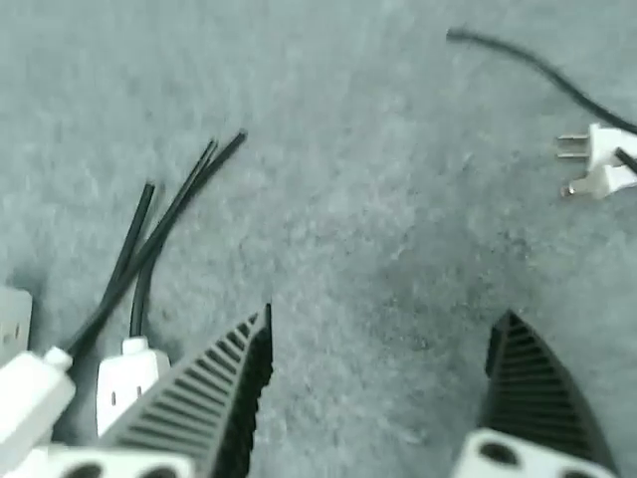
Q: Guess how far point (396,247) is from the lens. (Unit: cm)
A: It's 22.8 cm away.
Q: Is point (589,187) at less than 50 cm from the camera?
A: Yes
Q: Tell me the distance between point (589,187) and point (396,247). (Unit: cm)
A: ~10.5 cm
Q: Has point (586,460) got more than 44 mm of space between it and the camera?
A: Yes
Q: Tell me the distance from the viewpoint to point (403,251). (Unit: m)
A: Point (403,251) sits about 0.227 m away.
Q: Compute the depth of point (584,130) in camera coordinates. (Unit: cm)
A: I'd say 24.0 cm.
